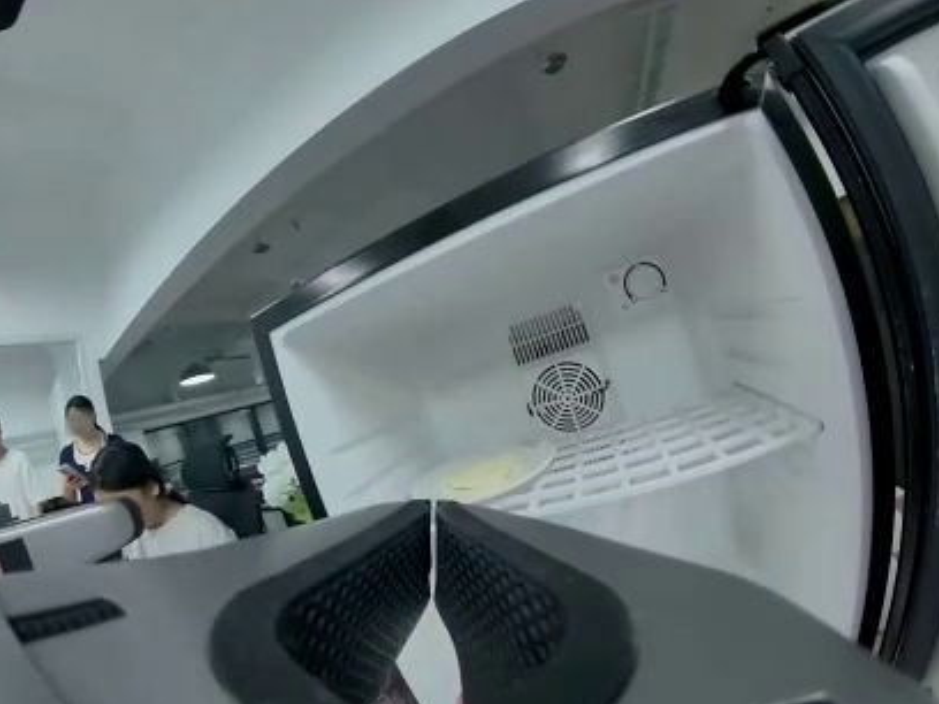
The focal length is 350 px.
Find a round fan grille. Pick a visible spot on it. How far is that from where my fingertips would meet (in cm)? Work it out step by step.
Where the fingertips would meet: at (413, 503), depth ≈ 10.7 cm
Round fan grille: at (569, 394), depth ≈ 36.9 cm
Forward = object depth - fingertip depth = 36.9 - 10.7 = 26.2 cm
Right of the fingertips ≈ 15.6 cm
Down from the fingertips ≈ 0.8 cm
Straight-line distance = √(forward² + right² + down²) = √(26.2² + 15.6² + 0.8²) = 30.5 cm
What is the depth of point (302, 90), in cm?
122.7
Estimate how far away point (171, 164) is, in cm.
165.6
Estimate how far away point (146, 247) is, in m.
1.842
